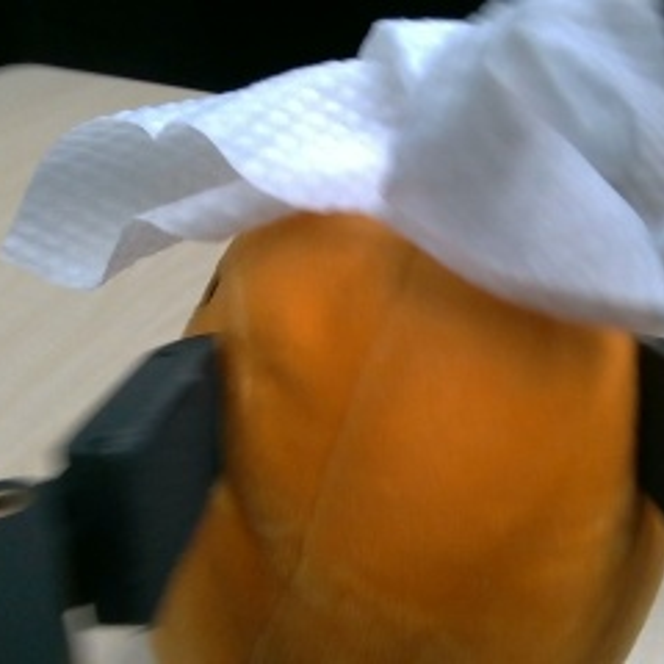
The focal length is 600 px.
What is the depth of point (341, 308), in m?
0.082
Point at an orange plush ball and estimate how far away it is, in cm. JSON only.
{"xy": [432, 529], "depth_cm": 7.7}
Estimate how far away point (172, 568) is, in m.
0.071
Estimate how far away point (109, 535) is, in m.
0.062
